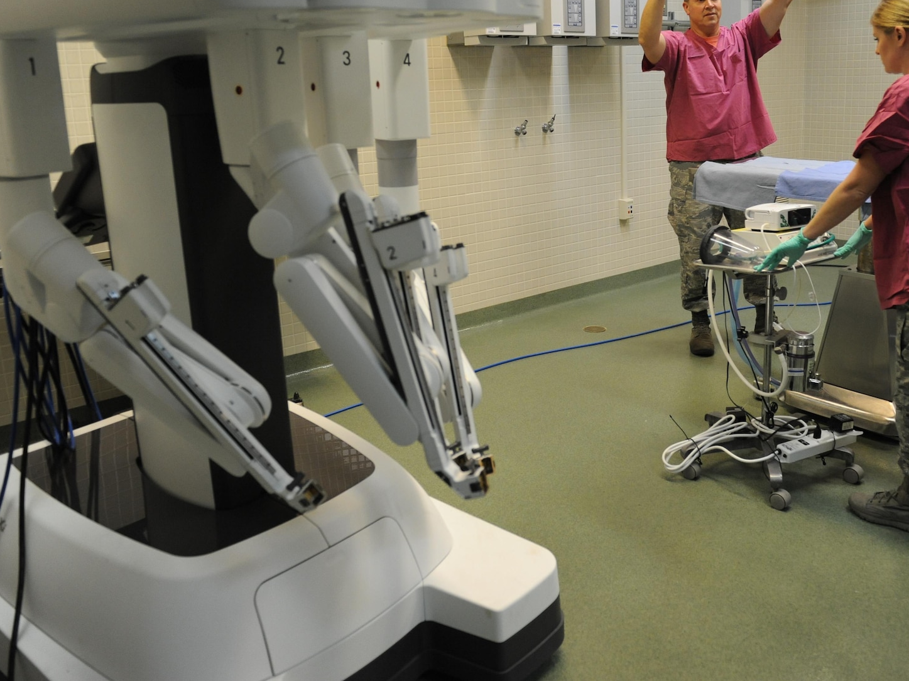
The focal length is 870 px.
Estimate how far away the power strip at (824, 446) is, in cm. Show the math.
Endpoints: (775, 447), (862, 432)
Real size ≈ 28.7 cm
Size in pixels = √((862 - 775)² + (447 - 432)²) = 88 px
Distance from the camera = focal length · real size / size in pixels = 870 · 28.7 / 88 = 283.7 cm
